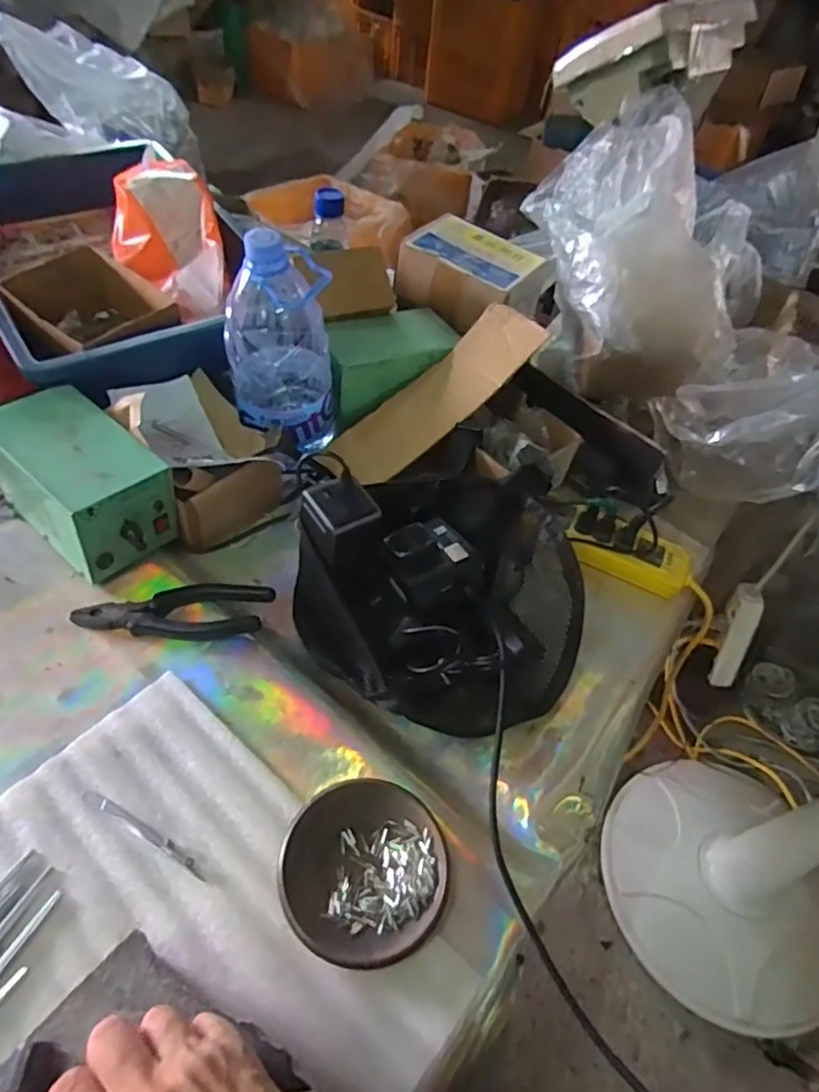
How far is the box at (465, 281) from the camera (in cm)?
78.7
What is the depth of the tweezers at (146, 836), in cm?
42.8
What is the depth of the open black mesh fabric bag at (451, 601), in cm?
55.3
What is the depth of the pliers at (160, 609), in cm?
53.6
